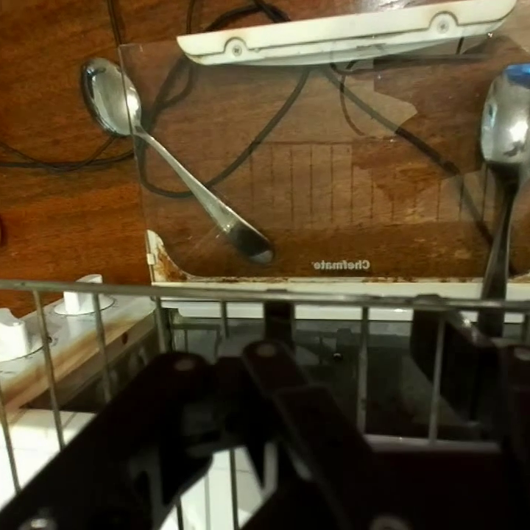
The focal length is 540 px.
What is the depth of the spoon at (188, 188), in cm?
39.8
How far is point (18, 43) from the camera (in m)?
0.408
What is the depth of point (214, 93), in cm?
37.8
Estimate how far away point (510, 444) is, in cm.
8.8
